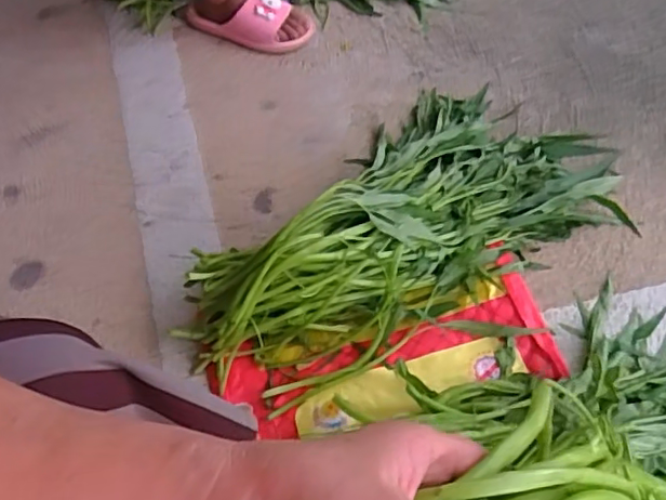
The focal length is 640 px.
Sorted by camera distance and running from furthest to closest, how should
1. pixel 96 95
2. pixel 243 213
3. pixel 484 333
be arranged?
pixel 96 95, pixel 243 213, pixel 484 333

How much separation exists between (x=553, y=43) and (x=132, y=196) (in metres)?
0.73

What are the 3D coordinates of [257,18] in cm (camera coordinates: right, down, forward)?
(-12.7, -38.9, 107.6)

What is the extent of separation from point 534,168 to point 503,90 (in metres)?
0.18

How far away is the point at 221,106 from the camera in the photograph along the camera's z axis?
41.09 inches

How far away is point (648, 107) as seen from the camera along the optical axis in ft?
3.29

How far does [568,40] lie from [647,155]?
24.9cm

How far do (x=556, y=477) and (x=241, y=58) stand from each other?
0.95 meters

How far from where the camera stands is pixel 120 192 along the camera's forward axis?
3.179 feet

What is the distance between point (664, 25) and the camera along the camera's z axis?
1.06 m

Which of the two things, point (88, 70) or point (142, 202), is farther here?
point (88, 70)

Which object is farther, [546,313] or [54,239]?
[54,239]

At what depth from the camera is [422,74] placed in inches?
42.11

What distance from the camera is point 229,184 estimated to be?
97.2 cm

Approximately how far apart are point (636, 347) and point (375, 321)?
33.5 centimetres

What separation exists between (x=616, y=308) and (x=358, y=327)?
0.35 m

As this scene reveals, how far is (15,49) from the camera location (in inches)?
43.96

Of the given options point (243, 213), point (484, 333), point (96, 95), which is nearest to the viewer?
point (484, 333)

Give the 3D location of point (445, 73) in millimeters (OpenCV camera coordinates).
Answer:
(190, -297, 1074)

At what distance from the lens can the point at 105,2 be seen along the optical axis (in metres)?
1.15

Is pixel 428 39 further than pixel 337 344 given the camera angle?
Yes

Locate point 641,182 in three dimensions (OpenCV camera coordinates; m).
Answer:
(0.455, -0.100, 0.941)

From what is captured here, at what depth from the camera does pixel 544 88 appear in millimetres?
1043
